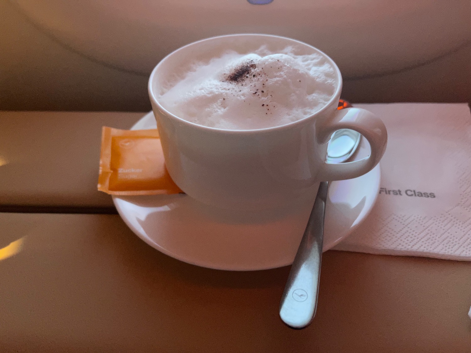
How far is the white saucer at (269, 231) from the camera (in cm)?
17.7
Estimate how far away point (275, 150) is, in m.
0.16
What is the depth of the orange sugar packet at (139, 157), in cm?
21.0
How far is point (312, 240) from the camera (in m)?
0.15
